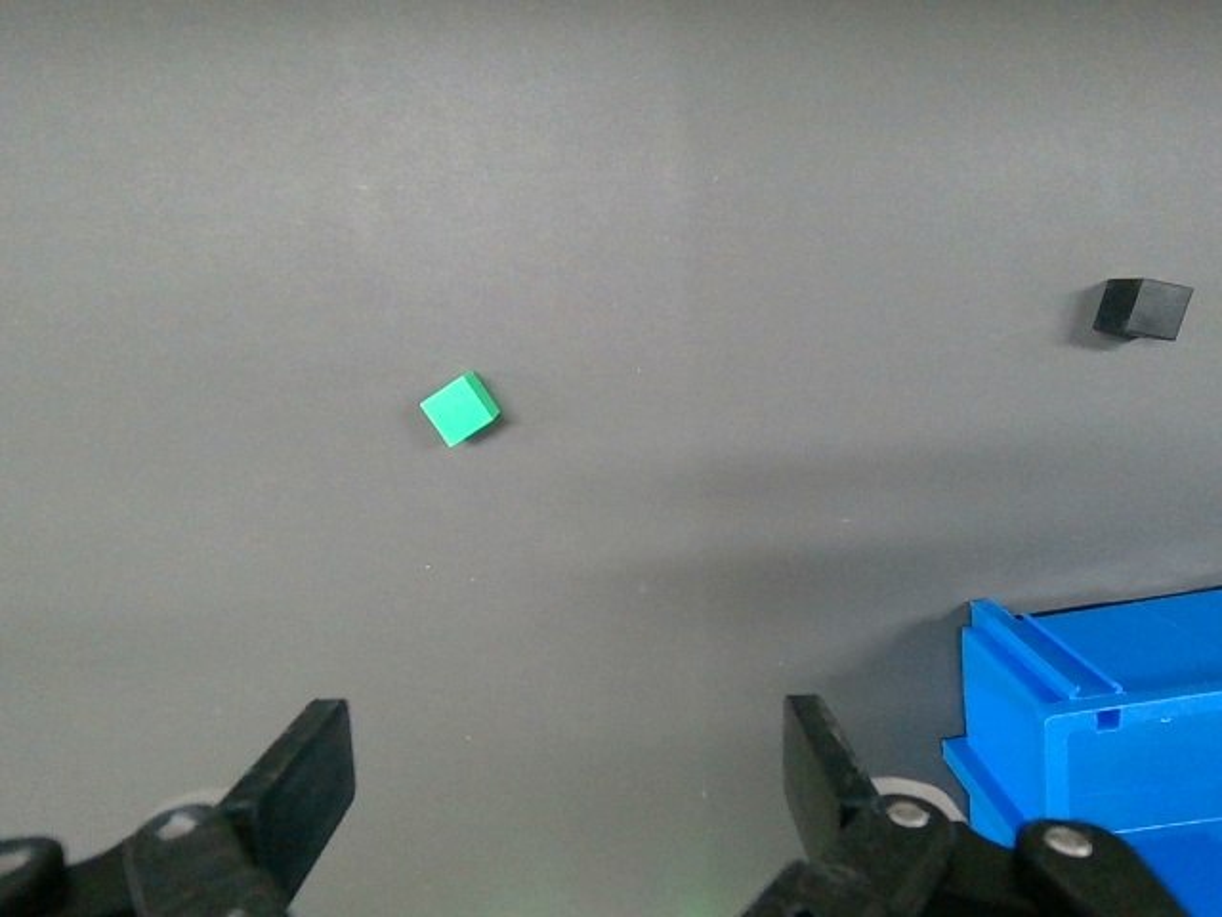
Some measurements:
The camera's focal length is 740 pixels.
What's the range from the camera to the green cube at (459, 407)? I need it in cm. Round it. 49
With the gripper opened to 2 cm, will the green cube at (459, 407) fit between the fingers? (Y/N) N
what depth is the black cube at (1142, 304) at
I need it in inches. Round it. 19
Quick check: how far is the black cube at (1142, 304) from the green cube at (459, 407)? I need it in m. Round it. 0.45
